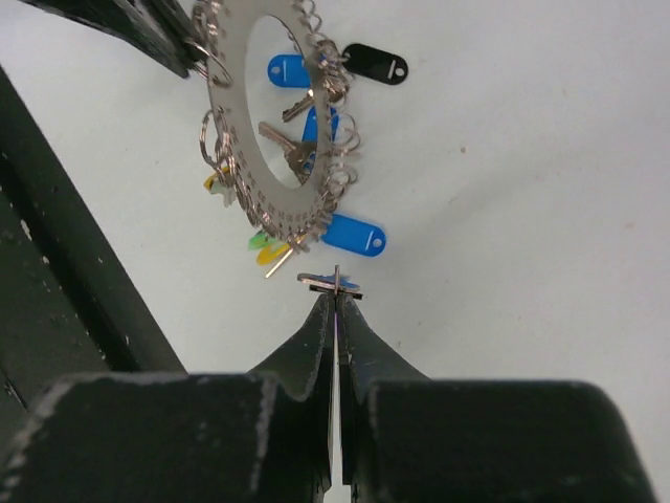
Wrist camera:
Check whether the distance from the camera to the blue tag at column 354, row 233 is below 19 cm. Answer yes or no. no
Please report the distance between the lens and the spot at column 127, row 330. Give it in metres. 0.292 m
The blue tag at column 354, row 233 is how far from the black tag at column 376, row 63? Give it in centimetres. 12.3 cm
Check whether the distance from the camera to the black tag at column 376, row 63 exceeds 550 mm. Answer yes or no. no
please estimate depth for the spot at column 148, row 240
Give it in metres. 0.287 m
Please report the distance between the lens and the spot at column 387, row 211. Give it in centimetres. 29.6 cm
